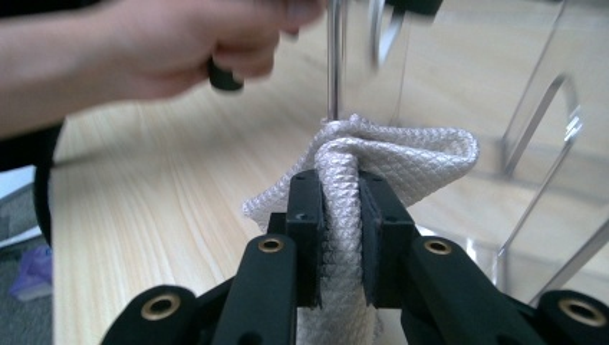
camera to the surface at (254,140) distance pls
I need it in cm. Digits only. 25.4
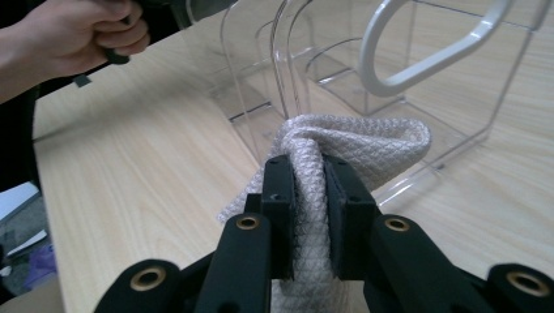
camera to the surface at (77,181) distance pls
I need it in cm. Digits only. 27.3
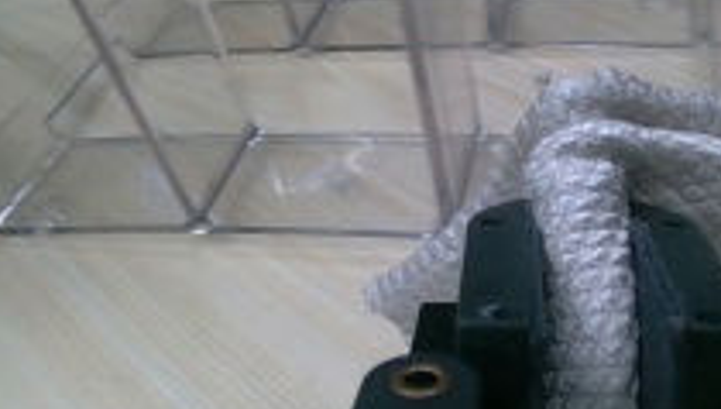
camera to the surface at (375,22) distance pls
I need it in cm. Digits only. 32.0
